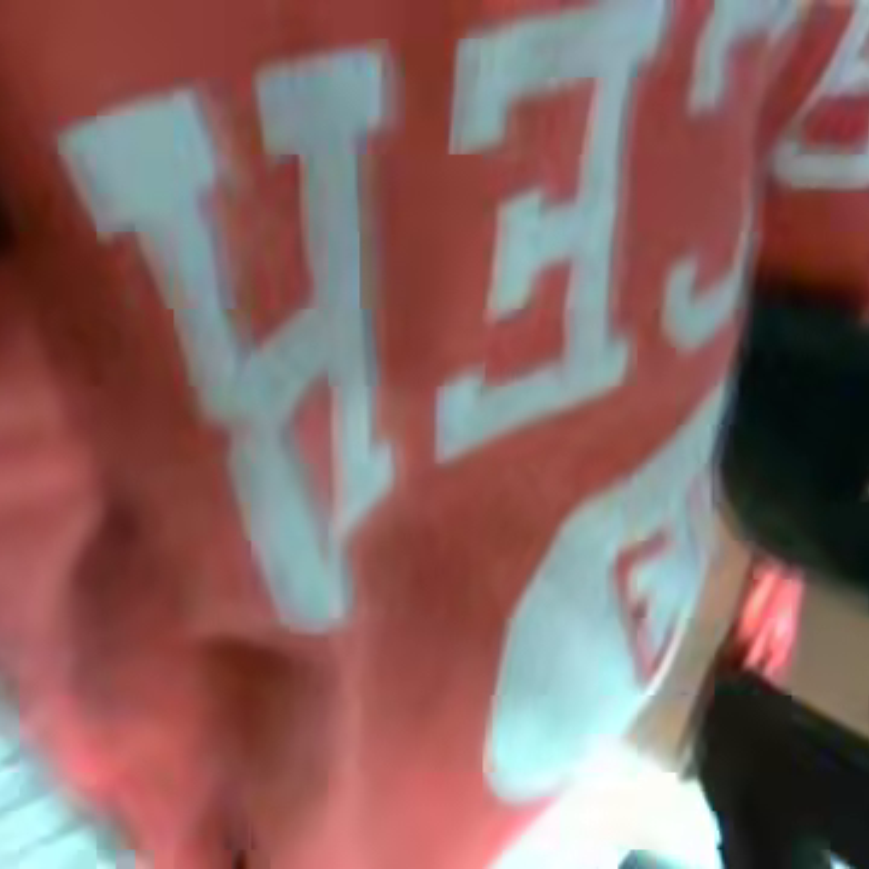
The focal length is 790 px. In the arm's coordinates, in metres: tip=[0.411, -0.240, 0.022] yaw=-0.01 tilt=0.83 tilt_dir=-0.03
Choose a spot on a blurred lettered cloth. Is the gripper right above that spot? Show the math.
Blurred lettered cloth: at (353, 413)
Spot straight below the gripper: (321, 712)
Gap right in the image: about 0.009 m
Gap up in the image: about 0.036 m
Image right, in the arm's axes = (cos(yaw), sin(yaw)) = (cos(-0.01), sin(-0.01)) = (1.000, -0.010)
Image up, in the arm's axes = (-sin(yaw), cos(yaw)) = (0.010, 1.000)
Move = gap right * image right + gap up * image up = 0.009 * (1.000, -0.010) + 0.036 * (0.010, 1.000) = (0.009, 0.036) m
Goal = tip + move = (0.411, -0.240) + (0.009, 0.036) = (0.420, -0.204) m
Length of the move = sqrt(0.009^2 + 0.036^2) = 0.037 m
Lined up (within 0.02 m)? 0.037 >= 0.02, so no
